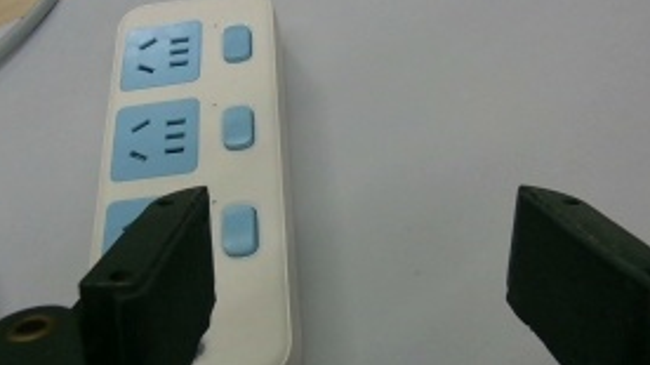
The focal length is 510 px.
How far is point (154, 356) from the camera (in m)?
0.072
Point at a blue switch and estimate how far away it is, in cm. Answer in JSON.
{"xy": [241, 229], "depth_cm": 17.5}
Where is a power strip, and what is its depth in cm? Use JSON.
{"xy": [196, 109], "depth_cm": 20.1}
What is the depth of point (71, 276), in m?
0.208
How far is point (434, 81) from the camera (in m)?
0.234
